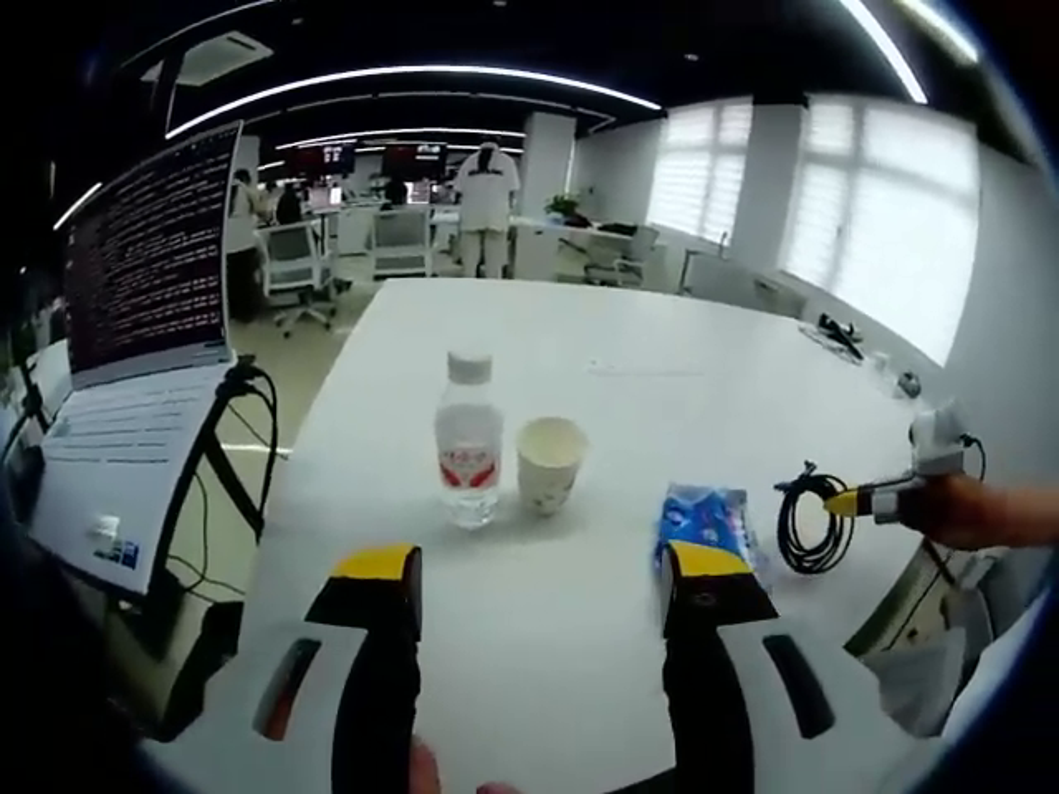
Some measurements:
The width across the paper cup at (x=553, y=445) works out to 2.2 inches.
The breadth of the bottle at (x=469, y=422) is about 1.9 inches.
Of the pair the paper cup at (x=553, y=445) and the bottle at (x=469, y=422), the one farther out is the paper cup.
